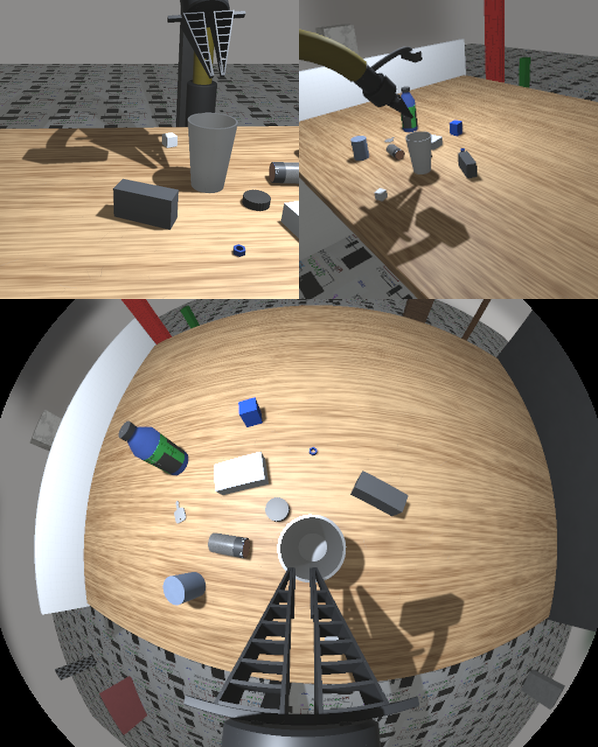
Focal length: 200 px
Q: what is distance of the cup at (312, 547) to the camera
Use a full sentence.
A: The cup at (312, 547) appears at a camera distance of 11.9 inches.
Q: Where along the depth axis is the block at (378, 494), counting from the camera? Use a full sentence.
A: From the look of it, the block at (378, 494) is 10.4 inches from the camera.
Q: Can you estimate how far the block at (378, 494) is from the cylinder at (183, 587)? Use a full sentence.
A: The distance separating the cylinder at (183, 587) and the block at (378, 494) is roughly 12.6 inches.
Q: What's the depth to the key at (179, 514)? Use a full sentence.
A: The range from the camera to the key at (179, 514) is 13.0 inches.
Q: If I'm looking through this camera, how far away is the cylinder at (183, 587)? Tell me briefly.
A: The depth of the cylinder at (183, 587) is 9.9 inches.
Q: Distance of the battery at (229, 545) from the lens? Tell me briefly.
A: The battery at (229, 545) is at a depth of 11.2 inches.
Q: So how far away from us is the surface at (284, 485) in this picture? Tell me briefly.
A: The surface at (284, 485) is at a depth of 12.6 inches.
